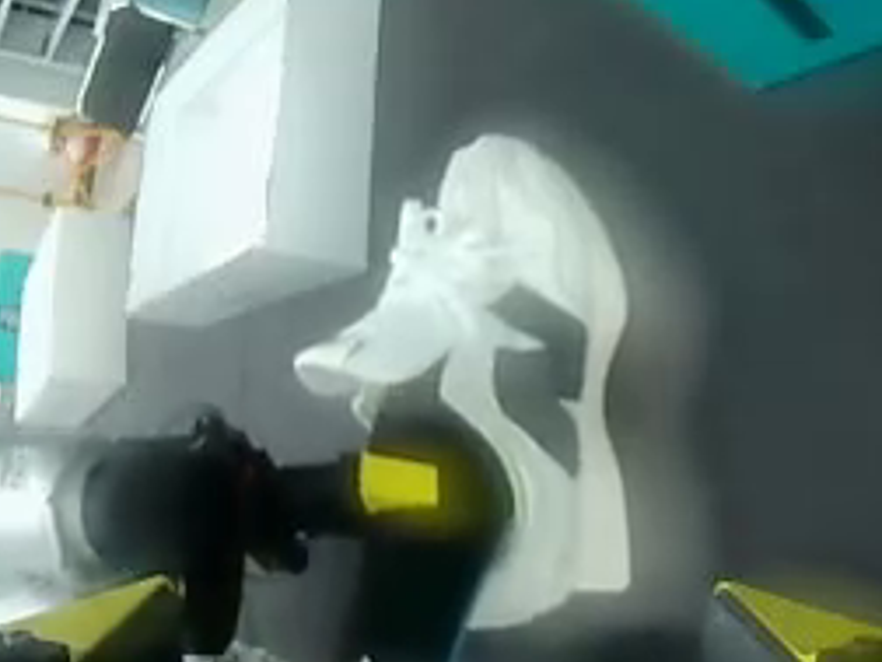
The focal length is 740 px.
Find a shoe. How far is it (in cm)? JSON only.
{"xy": [502, 292], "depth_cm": 39.8}
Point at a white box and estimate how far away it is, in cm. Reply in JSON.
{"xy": [260, 127], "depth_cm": 59.0}
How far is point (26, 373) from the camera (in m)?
1.24
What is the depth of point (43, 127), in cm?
431.1
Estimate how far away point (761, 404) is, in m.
0.34
